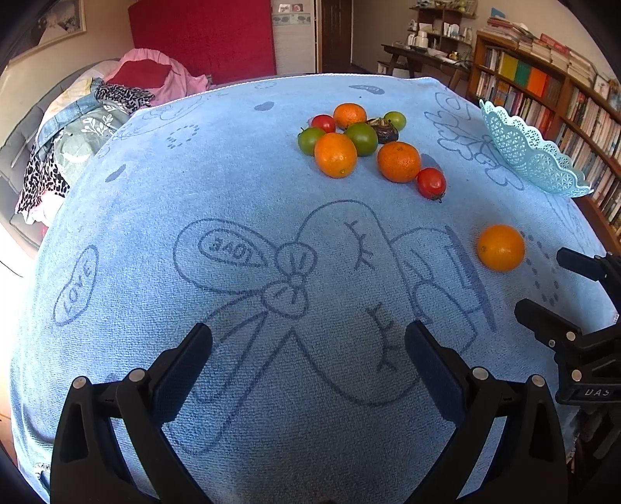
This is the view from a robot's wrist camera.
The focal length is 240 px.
(1) From the camera, how far is point (193, 366) in cm? Round it.
Solution: 9 centimetres.
(2) What's the distance from my viewpoint to point (265, 340) in cm? Round it.
Solution: 12 centimetres.
(3) Where along the depth axis is point (356, 411), counting from the camera in cm? Round it.
Solution: 10 centimetres.
